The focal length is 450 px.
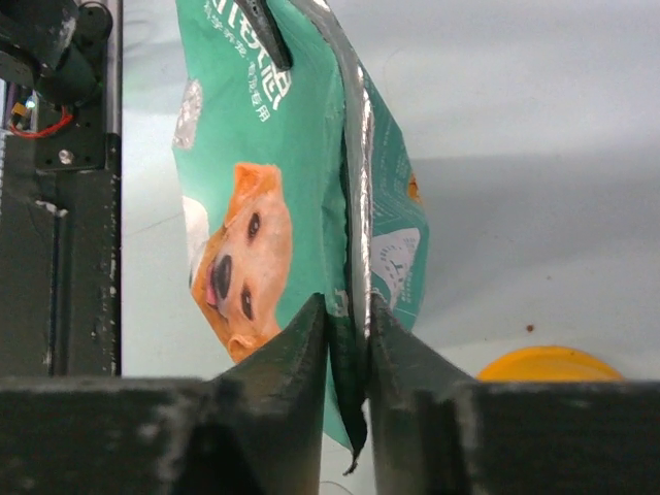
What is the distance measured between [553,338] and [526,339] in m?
0.029

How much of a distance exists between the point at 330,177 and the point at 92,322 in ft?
1.365

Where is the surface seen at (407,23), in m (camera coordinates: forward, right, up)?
(0.536, 0.095, 0.273)

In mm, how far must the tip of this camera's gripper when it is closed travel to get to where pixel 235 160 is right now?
109

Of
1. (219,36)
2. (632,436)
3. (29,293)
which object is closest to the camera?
(632,436)

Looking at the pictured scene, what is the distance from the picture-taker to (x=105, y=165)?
1.599 ft

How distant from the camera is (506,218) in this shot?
0.487 m

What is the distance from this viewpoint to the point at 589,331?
0.464m

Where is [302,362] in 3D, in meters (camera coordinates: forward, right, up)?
(0.089, -0.005, -0.023)

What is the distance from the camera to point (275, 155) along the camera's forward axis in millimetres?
195

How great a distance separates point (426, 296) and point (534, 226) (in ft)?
0.487

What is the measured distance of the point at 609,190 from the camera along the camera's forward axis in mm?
497

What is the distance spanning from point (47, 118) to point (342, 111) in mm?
489

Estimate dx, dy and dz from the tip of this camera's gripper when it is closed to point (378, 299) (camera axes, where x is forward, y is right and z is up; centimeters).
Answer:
(-1.7, 1.0, 0.3)

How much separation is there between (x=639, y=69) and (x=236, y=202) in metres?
0.565

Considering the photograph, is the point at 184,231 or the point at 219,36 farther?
the point at 184,231

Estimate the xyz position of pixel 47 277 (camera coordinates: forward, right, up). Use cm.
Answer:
(46.1, -28.8, -3.1)

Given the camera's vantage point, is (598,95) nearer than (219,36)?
No

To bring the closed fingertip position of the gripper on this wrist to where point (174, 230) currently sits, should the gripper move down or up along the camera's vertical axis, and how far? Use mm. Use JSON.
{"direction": "up", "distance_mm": 36}

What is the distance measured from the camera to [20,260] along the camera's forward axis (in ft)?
1.520

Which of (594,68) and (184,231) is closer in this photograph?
(184,231)

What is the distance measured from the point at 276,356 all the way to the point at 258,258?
0.115m

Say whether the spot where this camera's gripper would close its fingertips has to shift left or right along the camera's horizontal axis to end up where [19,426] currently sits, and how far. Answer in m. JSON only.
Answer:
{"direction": "left", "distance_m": 0.028}

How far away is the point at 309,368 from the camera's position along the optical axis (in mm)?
89

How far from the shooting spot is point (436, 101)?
51.5 centimetres

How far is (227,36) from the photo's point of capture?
0.205m

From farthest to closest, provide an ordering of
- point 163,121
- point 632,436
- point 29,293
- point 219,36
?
point 163,121
point 29,293
point 219,36
point 632,436
